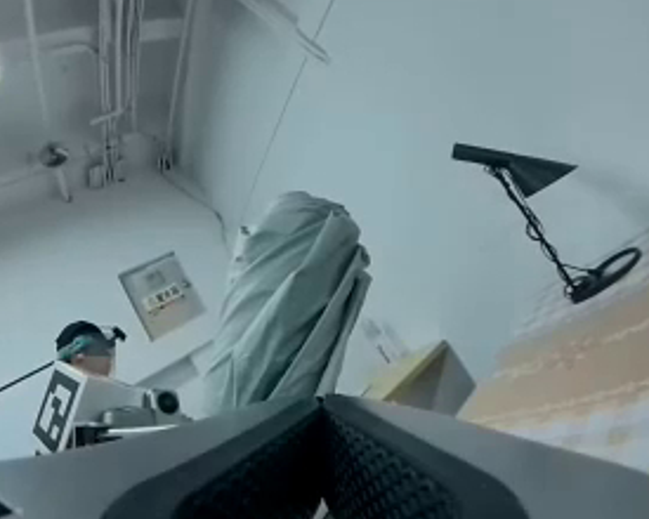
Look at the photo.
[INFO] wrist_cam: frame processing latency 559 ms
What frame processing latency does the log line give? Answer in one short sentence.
The log line gives a frame processing latency of 559 ms.

For this photo, is the umbrella at [293, 293] or the spot at [48, 41] closer to the camera? Answer in a sentence.
Looking at the umbrella at [293, 293] and the spot at [48, 41], what sits nearer the lens is the umbrella at [293, 293].

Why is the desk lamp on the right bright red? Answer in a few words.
It isn't red; it's black.

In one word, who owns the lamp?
Unknown

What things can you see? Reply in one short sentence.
I can see a desk lamp, a bundle of grey-green fabric, a person in a dark cap, a white boxy object, a panel on the wall, ceiling pipes and my gripper.

